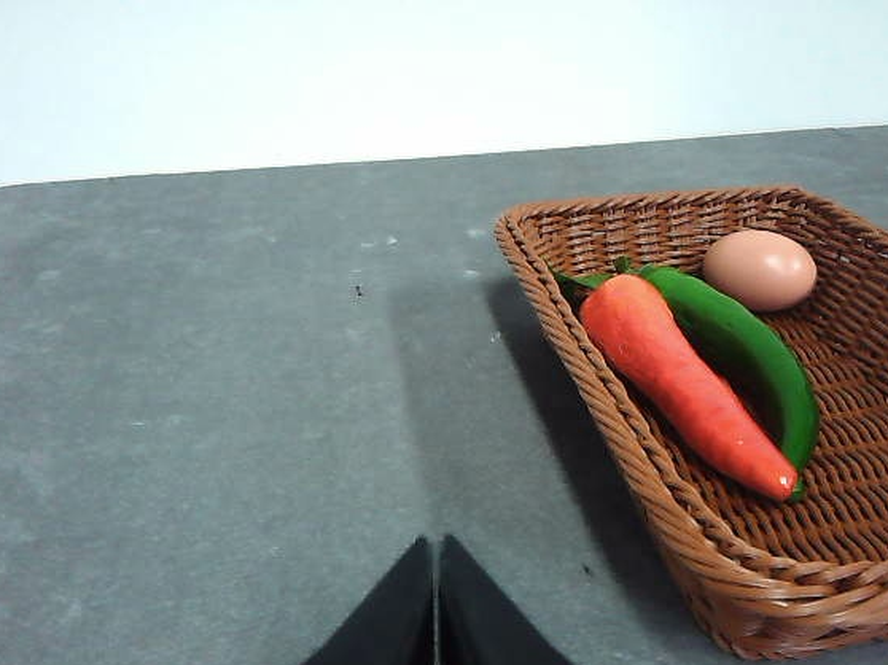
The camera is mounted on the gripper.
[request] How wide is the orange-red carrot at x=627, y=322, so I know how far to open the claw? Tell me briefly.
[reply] About 0.028 meters.
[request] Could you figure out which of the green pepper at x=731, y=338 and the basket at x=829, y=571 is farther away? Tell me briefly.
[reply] The green pepper is further away.
